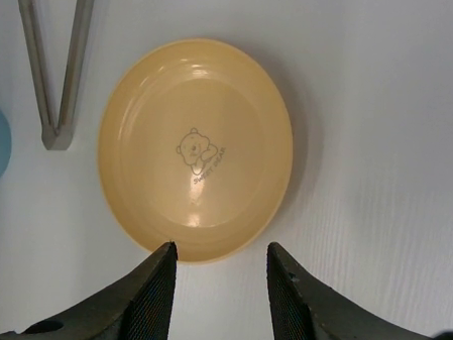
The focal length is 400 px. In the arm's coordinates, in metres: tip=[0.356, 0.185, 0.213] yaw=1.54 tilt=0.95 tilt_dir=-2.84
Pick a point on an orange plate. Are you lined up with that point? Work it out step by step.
Orange plate: at (196, 130)
Going straight down, the gripper lands at: (320, 220)
Gap right in the image ≈ -0.113 m
Gap up in the image ≈ 0.081 m
Image right, in the arm's axes = (cos(yaw), sin(yaw)) = (cos(1.54), sin(1.54)) = (0.031, 1.000)
Image up, in the arm's axes = (-sin(yaw), cos(yaw)) = (-1.000, 0.031)
Move = gap right × image right + gap up × image up = -0.113 × (0.031, 1.000) + 0.081 × (-1.000, 0.031) = (-0.085, -0.110) m
Goal = tip + move = (0.356, 0.185) + (-0.085, -0.110) = (0.271, 0.075) m
Distance to move = √((-0.085)² + (-0.110)²) = 0.139 m
Lined up (within 0.02 m)? 0.139 ≥ 0.02, so no
